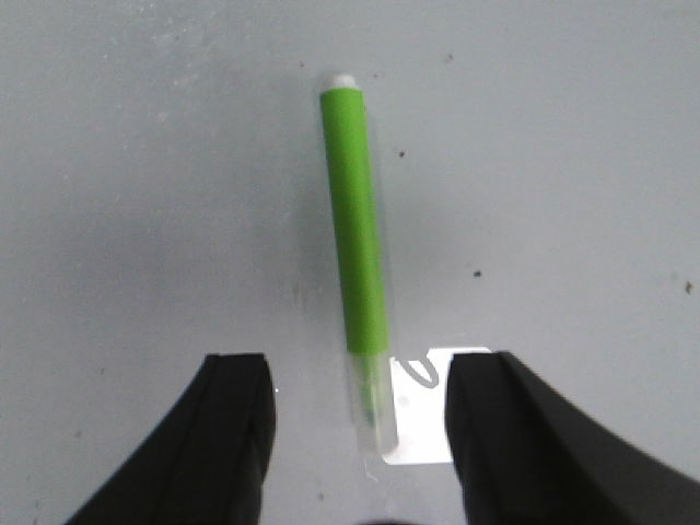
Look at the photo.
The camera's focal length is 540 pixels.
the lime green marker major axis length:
138 mm
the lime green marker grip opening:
17 mm
